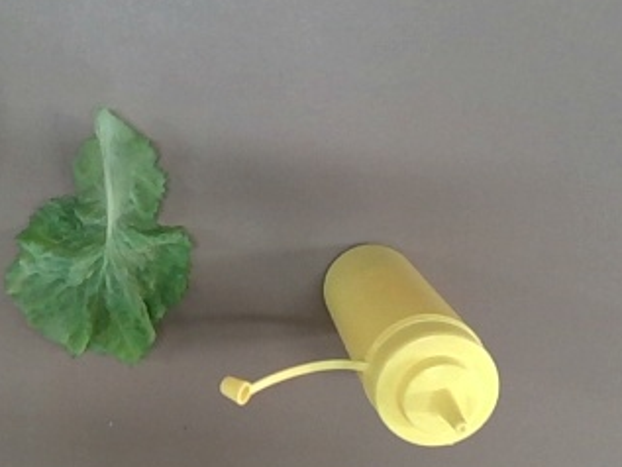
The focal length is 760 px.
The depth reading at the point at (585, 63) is 0.52 metres.
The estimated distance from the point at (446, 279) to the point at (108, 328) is 0.24 metres.
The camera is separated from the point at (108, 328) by 0.50 metres.
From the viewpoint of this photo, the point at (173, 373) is 0.54 metres away.
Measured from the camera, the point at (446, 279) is 0.55 metres away.
